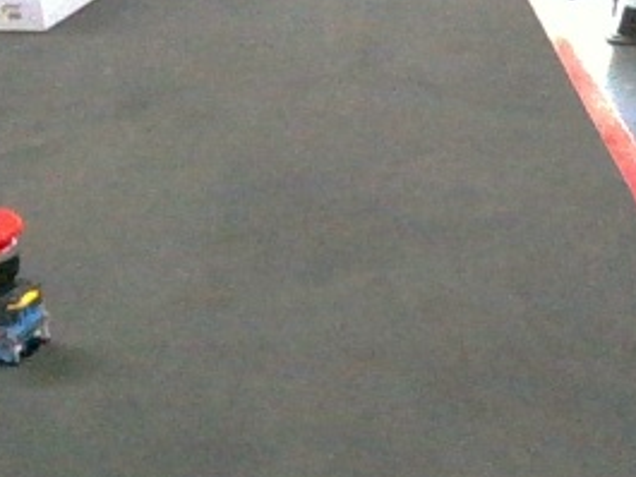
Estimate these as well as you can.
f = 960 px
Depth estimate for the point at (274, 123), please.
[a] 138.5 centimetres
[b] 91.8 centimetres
b
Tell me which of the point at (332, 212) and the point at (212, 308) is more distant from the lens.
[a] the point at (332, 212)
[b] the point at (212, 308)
a
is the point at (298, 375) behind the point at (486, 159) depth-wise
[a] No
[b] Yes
a
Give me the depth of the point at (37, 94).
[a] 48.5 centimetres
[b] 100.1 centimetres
b
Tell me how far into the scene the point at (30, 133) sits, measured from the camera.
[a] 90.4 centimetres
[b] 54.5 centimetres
a
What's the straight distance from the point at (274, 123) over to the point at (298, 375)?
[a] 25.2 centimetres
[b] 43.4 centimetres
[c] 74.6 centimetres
b
